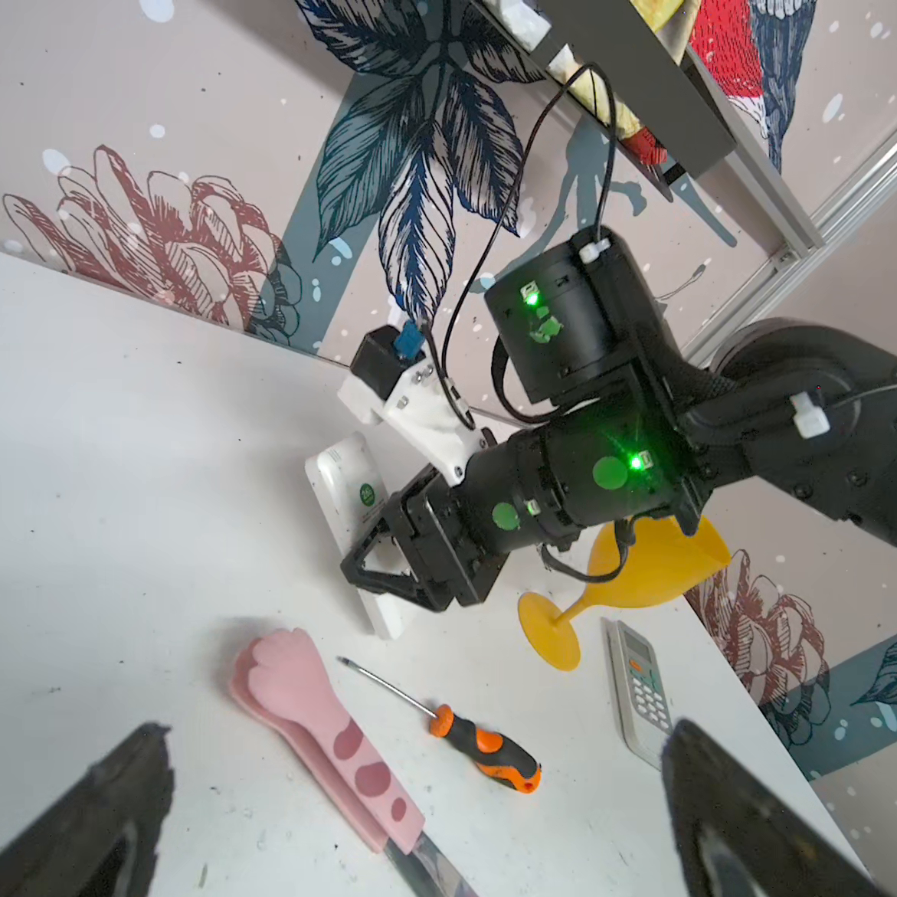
Is the gripper pointing at the green sticker at pixel (612, 473) tightly enough, meaning within 0.05 metres? Answer: no
For this image, determine the depth of the green sticker at pixel (612, 473). Measure in m. Answer: 0.241
What is the remaining forward travel for the fingers to reach the screwdriver? Measure in m. Answer: 0.158
What left-right shift would put the TCP in line with the screwdriver? Measure in m. Count left as positive. Answer: -0.061
